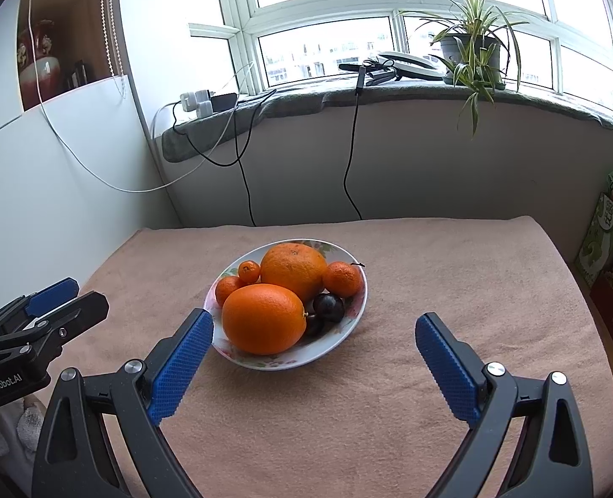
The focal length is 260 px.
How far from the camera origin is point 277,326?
20.4 cm

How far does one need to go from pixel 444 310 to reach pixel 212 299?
25.5cm

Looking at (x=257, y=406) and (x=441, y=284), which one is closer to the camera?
(x=257, y=406)

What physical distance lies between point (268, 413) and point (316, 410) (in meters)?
0.042

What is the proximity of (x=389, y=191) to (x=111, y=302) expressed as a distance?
22.17 inches

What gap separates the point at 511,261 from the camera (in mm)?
261

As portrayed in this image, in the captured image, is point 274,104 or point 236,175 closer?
point 274,104

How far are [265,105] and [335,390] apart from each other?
47.9 cm

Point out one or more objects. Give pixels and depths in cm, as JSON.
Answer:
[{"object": "peach-coloured cloth", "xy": [395, 417], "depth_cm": 16.8}, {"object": "floral-rimmed white plate", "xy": [354, 312], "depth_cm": 23.4}]

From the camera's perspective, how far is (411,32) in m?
0.791

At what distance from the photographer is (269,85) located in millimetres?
1109

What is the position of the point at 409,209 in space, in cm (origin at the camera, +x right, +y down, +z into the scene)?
(21.2, -8.1, 50.3)

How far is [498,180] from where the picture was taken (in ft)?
1.372

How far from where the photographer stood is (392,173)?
1.537 feet

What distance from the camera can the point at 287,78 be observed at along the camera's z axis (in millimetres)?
1091

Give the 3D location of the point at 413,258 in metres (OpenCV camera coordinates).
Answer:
(0.136, 0.013, 0.312)

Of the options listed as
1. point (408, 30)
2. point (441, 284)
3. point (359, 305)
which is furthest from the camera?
point (408, 30)

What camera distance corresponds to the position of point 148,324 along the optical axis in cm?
30.5
